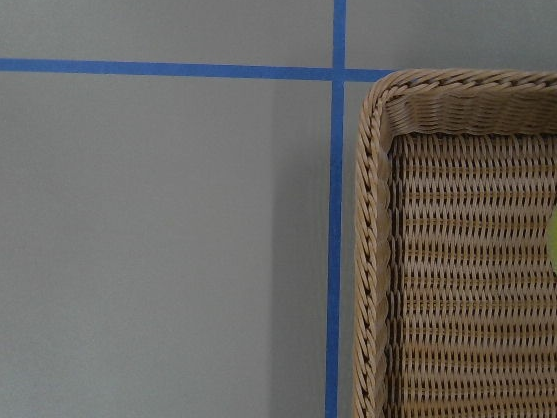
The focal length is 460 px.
Of the basket at pixel (375, 271) and point (462, 318), the one farther from the camera is point (462, 318).
In camera coordinates, point (14, 362) has a depth of 37 centimetres.
The straight-line distance between point (462, 318) and the basket at pixel (375, 271) is 11 centimetres.
The vector from point (435, 157) to point (506, 106) has a length of 6 centimetres.
